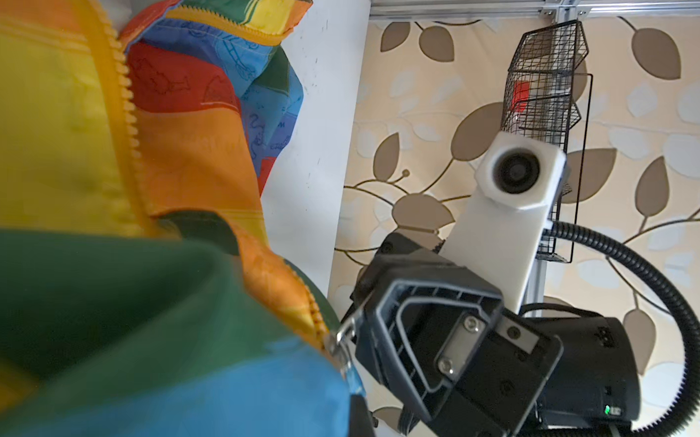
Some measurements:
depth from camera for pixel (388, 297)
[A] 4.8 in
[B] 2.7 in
A
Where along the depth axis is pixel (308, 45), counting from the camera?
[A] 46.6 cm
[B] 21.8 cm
A
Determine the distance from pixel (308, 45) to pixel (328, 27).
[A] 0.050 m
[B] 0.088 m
B
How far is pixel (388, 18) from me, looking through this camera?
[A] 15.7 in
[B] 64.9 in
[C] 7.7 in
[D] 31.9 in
D
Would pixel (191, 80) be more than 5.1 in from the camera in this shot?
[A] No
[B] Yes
B
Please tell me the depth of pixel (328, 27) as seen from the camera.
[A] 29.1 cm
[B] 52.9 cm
B
